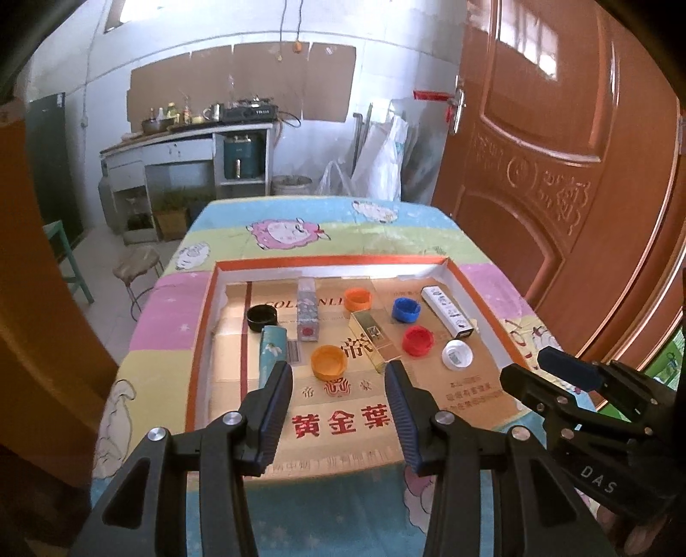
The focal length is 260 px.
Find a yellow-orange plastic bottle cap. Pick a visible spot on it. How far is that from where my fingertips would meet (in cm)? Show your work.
Where the fingertips would meet: pixel (340, 367), depth ≈ 13.1 cm
Yellow-orange plastic bottle cap: pixel (329, 362), depth ≈ 22.0 cm
Forward = object depth − fingertip depth = 22.0 − 13.1 = 8.9 cm
Right of the fingertips ≈ -0.9 cm
Down from the fingertips ≈ 1.9 cm
Distance = √(forward² + right² + down²) = √(8.9² + (-0.9)² + 1.9²) = 9.1 cm
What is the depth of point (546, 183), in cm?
46.1
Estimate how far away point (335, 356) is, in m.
0.222
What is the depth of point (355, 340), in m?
0.245
